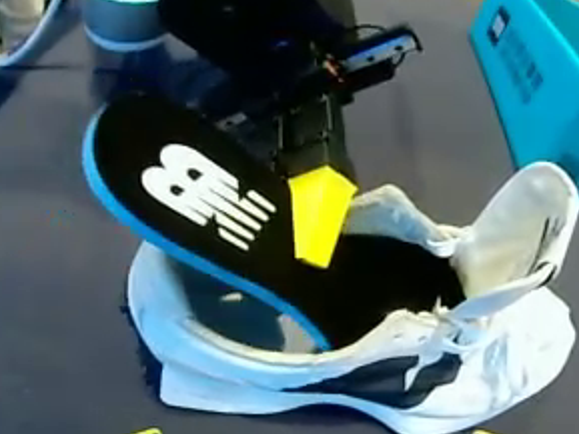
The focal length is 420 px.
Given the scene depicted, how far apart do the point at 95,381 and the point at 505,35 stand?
23.34 inches

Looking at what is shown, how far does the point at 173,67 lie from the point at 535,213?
39.9 cm

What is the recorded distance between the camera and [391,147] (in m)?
0.400

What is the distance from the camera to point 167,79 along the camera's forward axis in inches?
16.69

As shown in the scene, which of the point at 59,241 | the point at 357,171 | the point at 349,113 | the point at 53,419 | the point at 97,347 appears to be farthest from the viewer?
the point at 349,113

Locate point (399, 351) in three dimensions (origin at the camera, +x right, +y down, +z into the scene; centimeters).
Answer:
(4.8, 5.8, 17.3)

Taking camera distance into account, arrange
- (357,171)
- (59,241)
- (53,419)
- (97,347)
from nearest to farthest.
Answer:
(53,419) < (97,347) < (59,241) < (357,171)

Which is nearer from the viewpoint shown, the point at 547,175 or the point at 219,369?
the point at 547,175

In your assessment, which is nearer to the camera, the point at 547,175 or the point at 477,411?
the point at 547,175

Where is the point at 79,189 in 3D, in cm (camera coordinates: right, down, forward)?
(-17.6, -2.9, 32.3)

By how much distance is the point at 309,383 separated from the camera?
18.9 cm

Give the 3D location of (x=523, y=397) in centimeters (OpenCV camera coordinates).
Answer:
(14.9, 11.0, 22.0)

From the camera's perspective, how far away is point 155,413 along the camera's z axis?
0.227 meters

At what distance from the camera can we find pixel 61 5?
534mm

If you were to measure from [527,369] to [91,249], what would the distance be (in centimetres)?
31.1

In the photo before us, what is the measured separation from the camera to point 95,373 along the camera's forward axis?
0.774ft

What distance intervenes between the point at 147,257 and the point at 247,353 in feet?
0.205

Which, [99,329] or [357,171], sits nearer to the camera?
[99,329]

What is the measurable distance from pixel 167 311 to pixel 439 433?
0.180 meters

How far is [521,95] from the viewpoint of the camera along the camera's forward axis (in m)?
0.426

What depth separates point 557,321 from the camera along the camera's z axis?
23.8 centimetres

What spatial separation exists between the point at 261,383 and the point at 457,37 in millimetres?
629

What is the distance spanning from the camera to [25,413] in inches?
8.30
